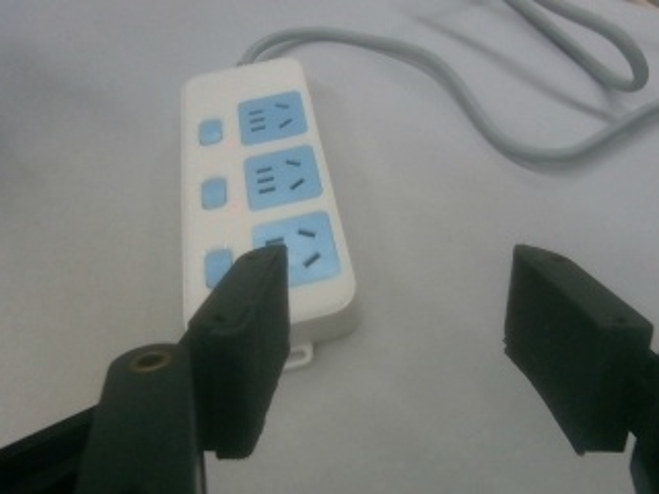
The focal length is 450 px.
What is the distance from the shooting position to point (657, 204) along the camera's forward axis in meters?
0.21

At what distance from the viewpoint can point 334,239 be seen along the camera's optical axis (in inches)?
7.54

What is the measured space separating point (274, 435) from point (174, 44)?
0.936 ft

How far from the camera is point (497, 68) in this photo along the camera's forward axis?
280 millimetres

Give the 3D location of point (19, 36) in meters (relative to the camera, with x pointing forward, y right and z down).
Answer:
(0.359, -0.238, -0.163)

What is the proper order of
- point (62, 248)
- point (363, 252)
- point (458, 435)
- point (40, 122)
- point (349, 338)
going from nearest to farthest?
1. point (458, 435)
2. point (349, 338)
3. point (363, 252)
4. point (62, 248)
5. point (40, 122)

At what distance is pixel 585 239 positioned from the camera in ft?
0.69

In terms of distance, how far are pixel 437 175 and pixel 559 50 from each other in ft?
0.45

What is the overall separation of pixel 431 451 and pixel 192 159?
17.4 centimetres

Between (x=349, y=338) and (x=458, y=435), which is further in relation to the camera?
(x=349, y=338)

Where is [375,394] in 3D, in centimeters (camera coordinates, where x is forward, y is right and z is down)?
(18.5, 2.0, 6.1)

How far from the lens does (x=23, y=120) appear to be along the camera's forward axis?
30.6 centimetres

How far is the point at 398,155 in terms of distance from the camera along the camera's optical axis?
0.25 meters

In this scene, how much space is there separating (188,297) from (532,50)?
26.4 centimetres

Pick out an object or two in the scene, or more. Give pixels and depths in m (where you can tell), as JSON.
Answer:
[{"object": "strip", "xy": [268, 186], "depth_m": 0.212}, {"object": "cord", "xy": [596, 143]}]

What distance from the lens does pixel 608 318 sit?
0.07 m

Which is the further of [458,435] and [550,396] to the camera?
[458,435]

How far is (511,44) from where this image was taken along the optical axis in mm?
293
